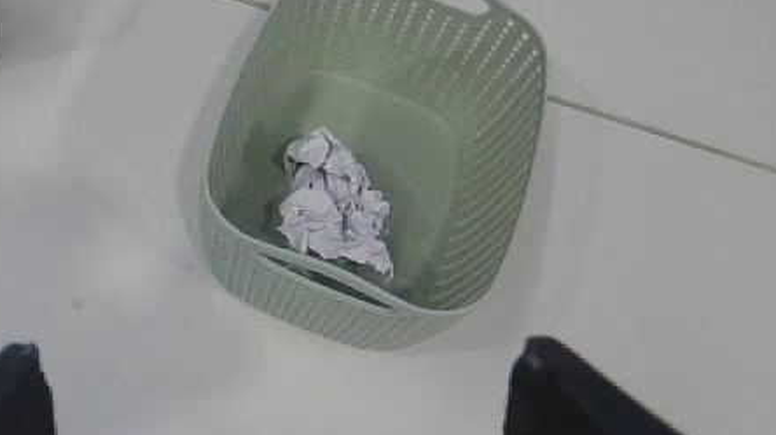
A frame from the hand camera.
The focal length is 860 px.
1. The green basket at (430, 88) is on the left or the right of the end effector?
It's right for the green basket at (430, 88).
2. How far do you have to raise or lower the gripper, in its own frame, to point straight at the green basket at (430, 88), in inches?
The gripper should go 3.8 in down.
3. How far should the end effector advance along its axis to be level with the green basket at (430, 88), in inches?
Around 16.5 in forward.
